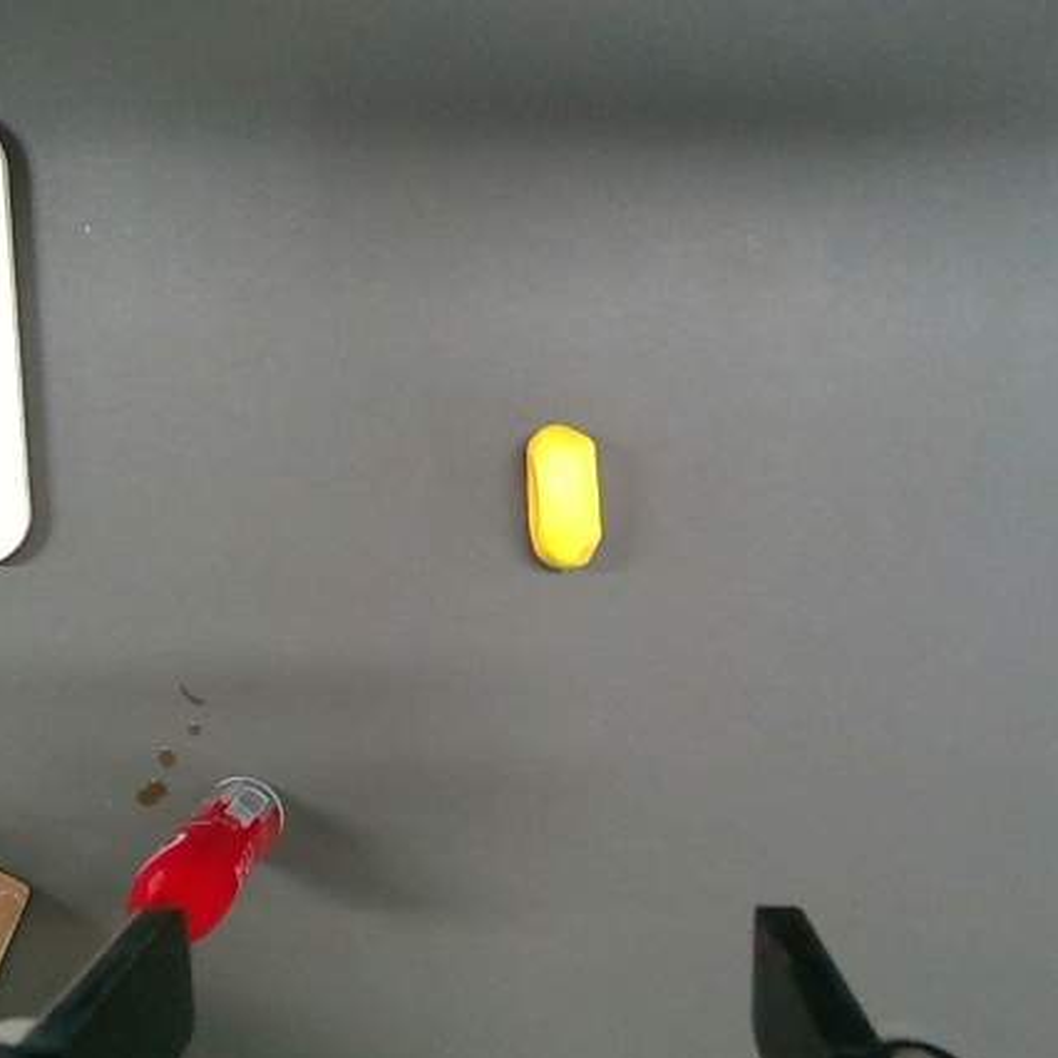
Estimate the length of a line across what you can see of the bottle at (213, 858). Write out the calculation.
Real size ≈ 4.7 cm
Edges: (177, 834), (245, 880)
Apparent size = √((245 - 177)² + (880 - 834)²) = 82 px
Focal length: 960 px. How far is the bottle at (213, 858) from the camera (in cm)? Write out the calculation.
Distance from the camera = focal length × real size / apparent size = 960 × 4.7 / 82 = 55.0 cm
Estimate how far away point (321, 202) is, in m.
0.552
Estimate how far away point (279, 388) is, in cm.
57.4
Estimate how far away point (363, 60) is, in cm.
53.7
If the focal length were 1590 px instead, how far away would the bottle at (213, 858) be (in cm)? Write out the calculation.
Distance from the camera = focal length × real size / apparent size = 1590 × 4.7 / 82 = 91.1 cm
